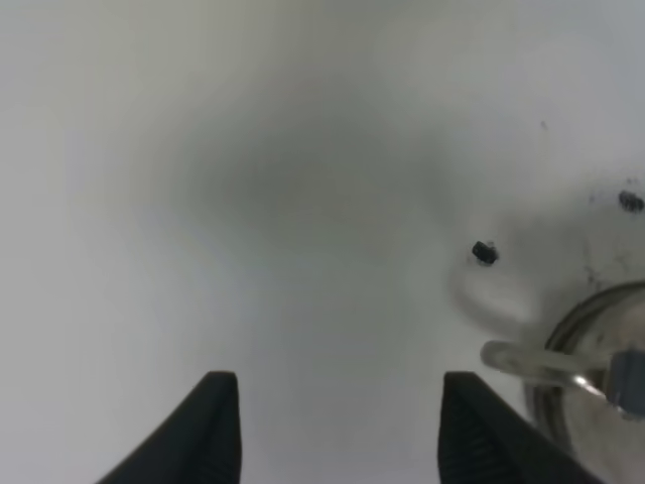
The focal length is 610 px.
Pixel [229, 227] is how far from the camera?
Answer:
27.1 cm
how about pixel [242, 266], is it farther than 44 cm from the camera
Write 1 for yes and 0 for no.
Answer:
0
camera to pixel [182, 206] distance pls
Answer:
27.4 cm
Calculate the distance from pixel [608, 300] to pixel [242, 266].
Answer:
15.3 cm
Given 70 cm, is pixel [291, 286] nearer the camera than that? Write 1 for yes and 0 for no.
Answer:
1
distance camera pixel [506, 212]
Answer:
26.6 cm
